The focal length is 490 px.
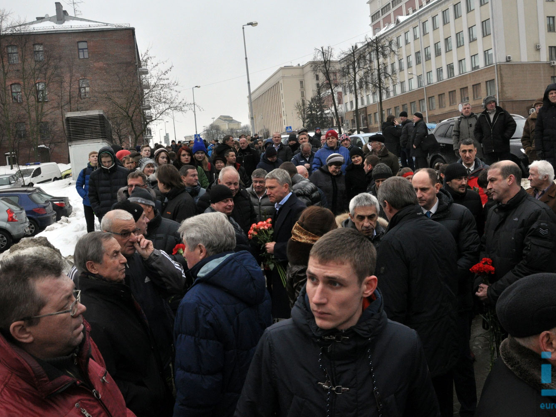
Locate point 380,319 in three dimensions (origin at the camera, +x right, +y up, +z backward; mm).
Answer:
(473, -512, -2252)

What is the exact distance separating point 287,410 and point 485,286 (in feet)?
10.2

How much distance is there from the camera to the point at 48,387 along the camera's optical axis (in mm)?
2132

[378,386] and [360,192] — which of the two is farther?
[360,192]

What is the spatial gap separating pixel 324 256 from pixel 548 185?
15.1ft

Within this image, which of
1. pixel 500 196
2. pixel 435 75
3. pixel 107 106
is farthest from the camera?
pixel 435 75

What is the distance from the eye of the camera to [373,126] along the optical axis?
7639 cm

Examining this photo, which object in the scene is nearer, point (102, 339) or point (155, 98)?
point (102, 339)

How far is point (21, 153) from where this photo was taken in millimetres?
53941

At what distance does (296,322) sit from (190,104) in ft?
104

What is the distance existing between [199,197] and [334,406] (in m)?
5.49

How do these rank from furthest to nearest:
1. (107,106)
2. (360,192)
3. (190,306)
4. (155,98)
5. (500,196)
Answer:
1. (107,106)
2. (155,98)
3. (360,192)
4. (500,196)
5. (190,306)

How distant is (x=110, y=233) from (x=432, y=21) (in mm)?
65327

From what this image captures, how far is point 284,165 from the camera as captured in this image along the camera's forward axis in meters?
8.34

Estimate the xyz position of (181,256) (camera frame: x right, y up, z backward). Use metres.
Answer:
(-0.99, -0.49, -5.06)

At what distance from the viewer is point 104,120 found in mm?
25591

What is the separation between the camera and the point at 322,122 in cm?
6866

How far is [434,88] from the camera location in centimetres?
6168

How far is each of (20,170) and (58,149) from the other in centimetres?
1908

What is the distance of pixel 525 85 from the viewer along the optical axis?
49.6 meters

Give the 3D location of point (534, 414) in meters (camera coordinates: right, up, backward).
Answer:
(0.92, -0.74, -1.75)

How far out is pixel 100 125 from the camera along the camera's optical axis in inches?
990

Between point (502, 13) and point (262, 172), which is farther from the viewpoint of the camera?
point (502, 13)
